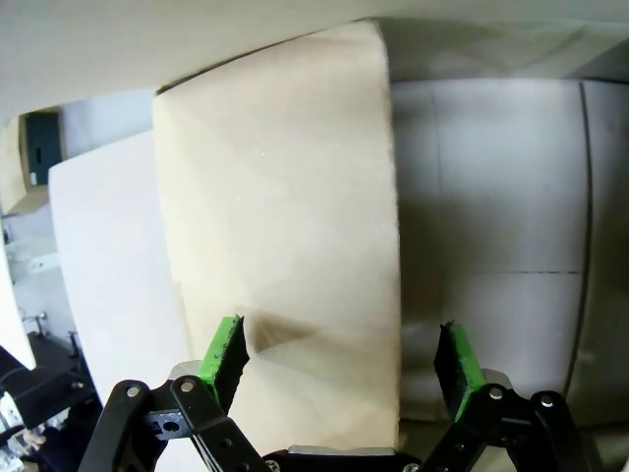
what is distance of the spot at <356, 401> to the camera
Answer in millimetres.
138 mm.

Along the viewing direction, how far away is the spot at <252, 393> (millimetres)?
164 mm.

Is the spot at <137, 369> nearer than 160 mm to the camera or not?
No.

Tell me how far into the scene the cardboard panel at pixel <286, 197> sits, measured from the camera. Answer in millimetres.
130 mm.

